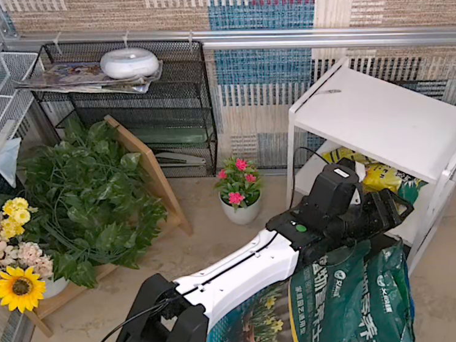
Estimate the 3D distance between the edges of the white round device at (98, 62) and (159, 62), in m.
0.12
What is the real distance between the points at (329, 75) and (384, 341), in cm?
50.0
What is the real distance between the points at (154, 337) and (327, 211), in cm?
29.7
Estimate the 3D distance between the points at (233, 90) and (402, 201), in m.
0.50
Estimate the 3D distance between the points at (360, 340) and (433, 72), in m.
0.66
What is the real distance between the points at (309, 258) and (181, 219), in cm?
46.2
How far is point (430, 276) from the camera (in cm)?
103.8
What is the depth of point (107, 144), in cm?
90.0
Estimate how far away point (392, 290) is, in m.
0.71
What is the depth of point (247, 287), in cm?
58.8
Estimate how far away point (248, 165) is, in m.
0.99
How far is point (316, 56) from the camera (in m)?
1.02
